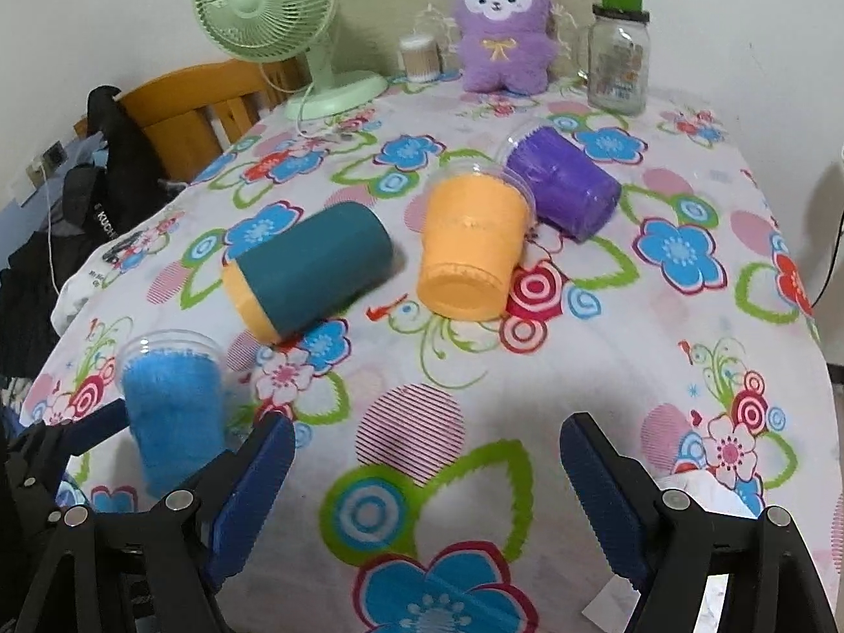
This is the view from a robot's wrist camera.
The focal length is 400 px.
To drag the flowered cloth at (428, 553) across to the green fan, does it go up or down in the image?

Up.

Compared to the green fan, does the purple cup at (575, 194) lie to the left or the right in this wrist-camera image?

Right.

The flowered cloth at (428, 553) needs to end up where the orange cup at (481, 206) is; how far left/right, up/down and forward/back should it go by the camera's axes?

3.1 centimetres right / 17.6 centimetres up / 5.8 centimetres forward.

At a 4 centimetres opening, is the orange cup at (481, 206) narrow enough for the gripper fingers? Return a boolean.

False

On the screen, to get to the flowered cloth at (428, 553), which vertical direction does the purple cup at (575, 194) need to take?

Down.

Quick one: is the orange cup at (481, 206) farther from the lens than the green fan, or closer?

Closer.

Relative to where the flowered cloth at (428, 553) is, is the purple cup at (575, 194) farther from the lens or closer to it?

Farther.

